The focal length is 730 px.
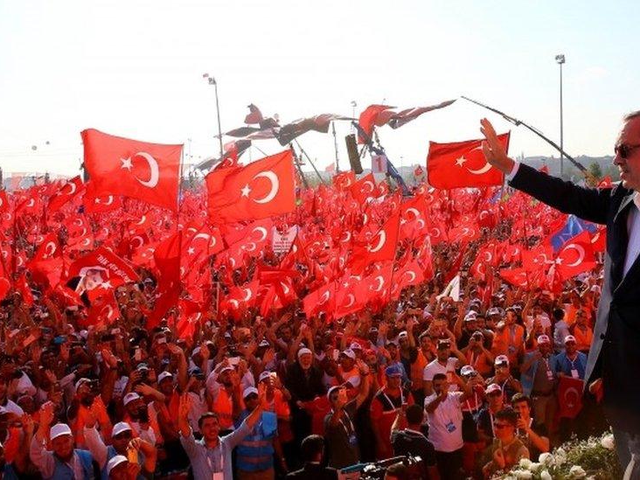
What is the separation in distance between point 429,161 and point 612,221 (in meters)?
8.38

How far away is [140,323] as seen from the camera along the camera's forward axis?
482 inches

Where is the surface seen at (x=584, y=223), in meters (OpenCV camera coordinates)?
(5.37, -0.34, 14.53)

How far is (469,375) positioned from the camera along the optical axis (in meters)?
7.50

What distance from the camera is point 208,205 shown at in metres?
10.9

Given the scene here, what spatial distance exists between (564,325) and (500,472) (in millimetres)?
5551

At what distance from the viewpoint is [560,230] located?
14668 mm

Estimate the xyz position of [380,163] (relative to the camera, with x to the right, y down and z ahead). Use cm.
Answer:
(304, -384, 3621)

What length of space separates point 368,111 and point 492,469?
99.0 feet

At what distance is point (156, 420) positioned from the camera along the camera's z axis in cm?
688

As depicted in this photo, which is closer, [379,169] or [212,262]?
[212,262]

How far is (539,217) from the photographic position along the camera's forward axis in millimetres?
21805

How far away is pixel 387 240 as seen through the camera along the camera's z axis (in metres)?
11.3

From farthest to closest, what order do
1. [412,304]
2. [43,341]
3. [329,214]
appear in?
[329,214]
[412,304]
[43,341]

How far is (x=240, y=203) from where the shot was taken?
1088 cm

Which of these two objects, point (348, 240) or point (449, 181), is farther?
point (348, 240)

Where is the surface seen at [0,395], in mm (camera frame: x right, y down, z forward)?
(-3095, 1509, 7208)

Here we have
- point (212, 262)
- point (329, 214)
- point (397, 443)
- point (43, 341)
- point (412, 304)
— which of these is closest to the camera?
point (397, 443)

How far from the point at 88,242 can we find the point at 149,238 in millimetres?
1337

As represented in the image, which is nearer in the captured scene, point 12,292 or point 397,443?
point 397,443

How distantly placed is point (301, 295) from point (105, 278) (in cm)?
470

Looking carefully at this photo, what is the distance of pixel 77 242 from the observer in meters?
16.0

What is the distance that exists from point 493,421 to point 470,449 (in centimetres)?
80
